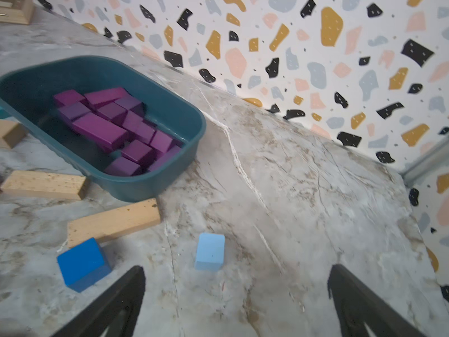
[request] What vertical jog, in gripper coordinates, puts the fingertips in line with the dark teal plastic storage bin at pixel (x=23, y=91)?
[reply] Up by 0.059 m.
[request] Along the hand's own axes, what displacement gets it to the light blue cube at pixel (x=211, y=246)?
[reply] Left by 0.031 m / down by 0.077 m / forward by 0.087 m.
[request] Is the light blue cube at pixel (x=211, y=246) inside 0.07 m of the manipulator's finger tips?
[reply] Nope.
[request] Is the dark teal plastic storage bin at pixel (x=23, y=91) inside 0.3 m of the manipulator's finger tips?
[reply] Nope.
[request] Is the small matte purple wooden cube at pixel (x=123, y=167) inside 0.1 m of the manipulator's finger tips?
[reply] Nope.
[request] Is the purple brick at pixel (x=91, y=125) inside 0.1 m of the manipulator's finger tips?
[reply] Nope.
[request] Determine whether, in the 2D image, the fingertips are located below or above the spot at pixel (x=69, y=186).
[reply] Below.
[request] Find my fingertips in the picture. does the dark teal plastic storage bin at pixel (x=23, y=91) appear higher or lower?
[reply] Higher.
